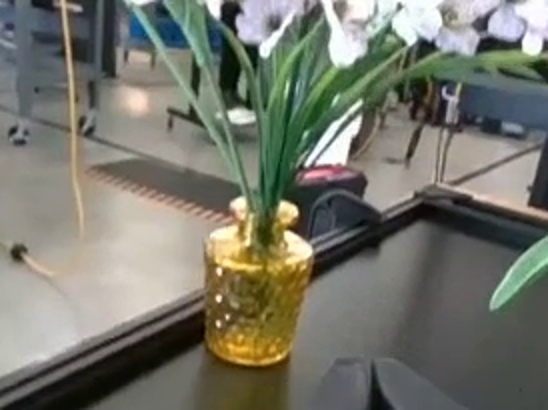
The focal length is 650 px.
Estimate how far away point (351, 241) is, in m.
0.659
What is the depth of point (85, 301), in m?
2.269
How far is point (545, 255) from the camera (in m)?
0.269
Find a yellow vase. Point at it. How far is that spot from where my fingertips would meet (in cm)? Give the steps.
Where the fingertips would meet: at (372, 385), depth ~ 11.0 cm
Yellow vase: at (259, 299), depth ~ 41.2 cm
Forward = object depth - fingertip depth = 41.2 - 11.0 = 30.2 cm
Right of the fingertips ~ -4.4 cm
Down from the fingertips ~ -0.2 cm
Distance = sqrt(forward**2 + right**2 + down**2) = sqrt(30.2**2 + (-4.4)**2 + (-0.2)**2) = 30.5 cm
